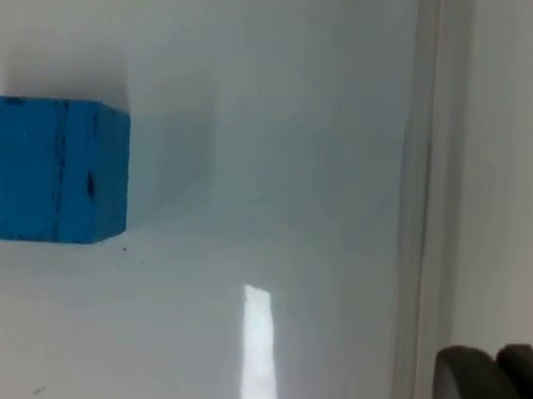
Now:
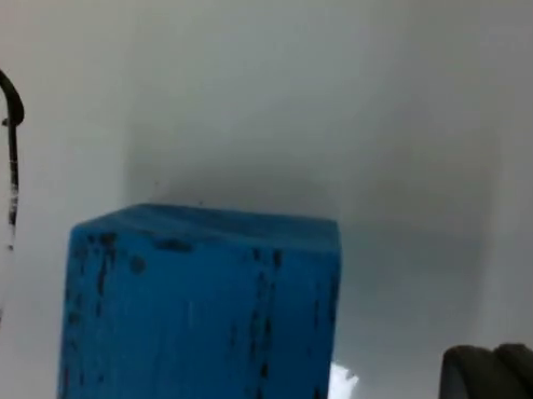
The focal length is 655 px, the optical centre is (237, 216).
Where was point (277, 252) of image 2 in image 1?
[67, 102]
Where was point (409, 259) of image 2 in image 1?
[173, 135]
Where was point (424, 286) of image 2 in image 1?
[182, 150]
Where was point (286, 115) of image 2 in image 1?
[99, 54]
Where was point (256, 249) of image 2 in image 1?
[56, 101]
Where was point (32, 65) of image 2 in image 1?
out of view
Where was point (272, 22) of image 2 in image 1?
[88, 0]
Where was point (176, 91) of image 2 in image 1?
[34, 41]
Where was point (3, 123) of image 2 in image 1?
out of view
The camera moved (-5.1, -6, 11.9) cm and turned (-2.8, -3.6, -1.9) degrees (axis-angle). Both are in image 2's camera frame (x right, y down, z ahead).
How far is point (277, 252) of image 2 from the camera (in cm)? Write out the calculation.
Match in image 1: (67, 102)
Lens distortion: small
Corrected for the turn = (67, 102) rotated by (2.8, 3.6, 1.9) degrees = (113, 66)
Parallax in y = 66 - 252 = -186 px
Pixels from centre = 66 - 216 = -150 px
Depth = (focal length * move down - pixels from centre * move ahead) / parallax = (655 * (-6) - (-150) * 11.9) / (-186) = (-3930 - (-1785)) / (-186) = -2145 / (-186) = 11.5 cm
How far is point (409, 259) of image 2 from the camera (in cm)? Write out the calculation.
Match in image 1: (173, 135)
Lens distortion: small
Corrected for the turn = (173, 135) rotated by (2.8, 3.6, 1.9) degrees = (217, 101)
Parallax in x = 217 - 409 = -192 px
Pixels from centre = 217 - 237 = -20 px
Depth = (focal length * move right - pixels from centre * move ahead) / parallax = (655 * (-5.1) - (-20) * 11.9) / (-192) = (-3340.5 - (-238)) / (-192) = -3102.5 / (-192) = 16.2 cm
